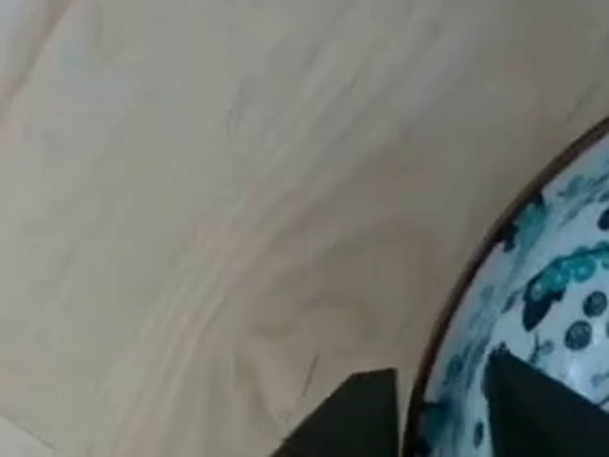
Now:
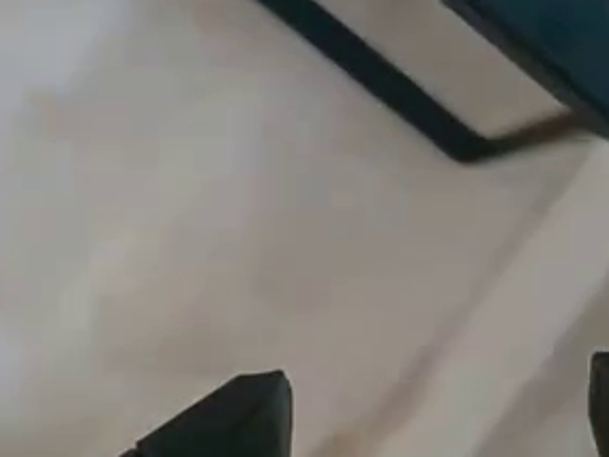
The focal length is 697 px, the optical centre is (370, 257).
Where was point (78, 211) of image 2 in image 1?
[131, 190]
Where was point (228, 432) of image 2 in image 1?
on the gripper
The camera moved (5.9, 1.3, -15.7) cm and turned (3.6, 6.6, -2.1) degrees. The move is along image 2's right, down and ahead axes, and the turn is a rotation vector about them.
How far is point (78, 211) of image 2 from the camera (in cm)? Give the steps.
Same point in image 1: (131, 190)
Lens distortion: small
Corrected for the turn = (131, 190) rotated by (-3.6, -6.6, 2.1) degrees = (40, 221)
Disparity in x = 40 - 78 = -38 px
Pixels from centre = 40 - 370 = -330 px
Depth = (focal length * move right - pixels from centre * move ahead) / disparity = (697 * 5.9 - (-330) * (-15.7)) / (-38) = (4112.3 - 5181) / (-38) = -1068.7 / (-38) = 28.1 cm
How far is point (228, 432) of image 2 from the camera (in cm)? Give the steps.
Same point in image 1: it moves with the camera, so can't triangulate
Depth ~ 7.8 cm
